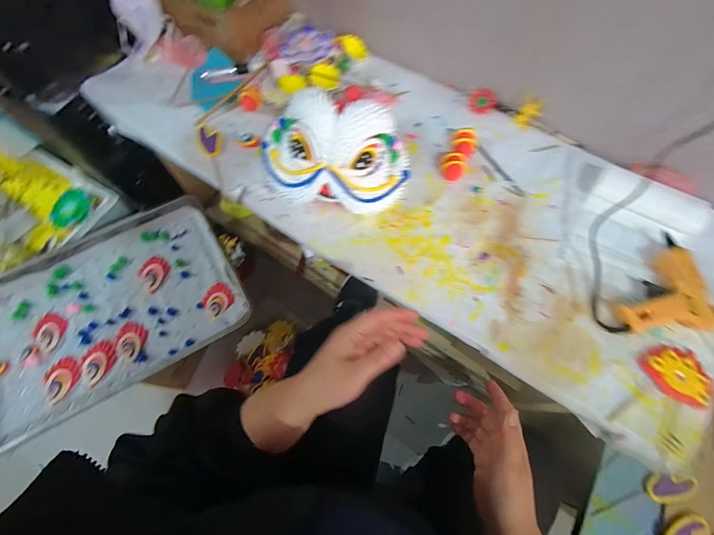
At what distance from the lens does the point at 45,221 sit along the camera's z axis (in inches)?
38.25

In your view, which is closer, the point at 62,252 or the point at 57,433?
the point at 57,433

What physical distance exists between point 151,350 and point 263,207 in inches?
17.33

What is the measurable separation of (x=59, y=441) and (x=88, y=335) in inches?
8.42

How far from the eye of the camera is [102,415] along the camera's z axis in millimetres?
655

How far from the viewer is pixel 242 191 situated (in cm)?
55.5

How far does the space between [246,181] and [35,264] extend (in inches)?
25.32

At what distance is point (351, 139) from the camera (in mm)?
462

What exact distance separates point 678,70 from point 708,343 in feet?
1.22

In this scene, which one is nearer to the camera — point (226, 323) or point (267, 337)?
point (226, 323)

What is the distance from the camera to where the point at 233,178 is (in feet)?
1.88

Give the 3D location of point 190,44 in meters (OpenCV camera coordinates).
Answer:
(-0.342, -0.460, 0.679)

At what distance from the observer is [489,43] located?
0.60m

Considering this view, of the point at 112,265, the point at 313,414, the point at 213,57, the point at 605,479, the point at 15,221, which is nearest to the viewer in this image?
the point at 313,414

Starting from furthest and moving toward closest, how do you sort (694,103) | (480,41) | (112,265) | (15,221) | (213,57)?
1. (15,221)
2. (112,265)
3. (213,57)
4. (480,41)
5. (694,103)

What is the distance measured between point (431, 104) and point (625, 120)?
32.3cm

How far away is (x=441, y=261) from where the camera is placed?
518mm

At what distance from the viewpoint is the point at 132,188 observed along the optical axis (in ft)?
2.94

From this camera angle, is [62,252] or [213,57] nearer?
[213,57]

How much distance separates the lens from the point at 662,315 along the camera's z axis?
46.4 centimetres

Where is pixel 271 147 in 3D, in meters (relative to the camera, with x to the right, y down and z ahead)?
(-0.137, -0.191, 0.527)

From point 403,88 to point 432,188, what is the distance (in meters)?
0.25

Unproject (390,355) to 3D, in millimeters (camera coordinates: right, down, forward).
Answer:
(31, 81, 306)
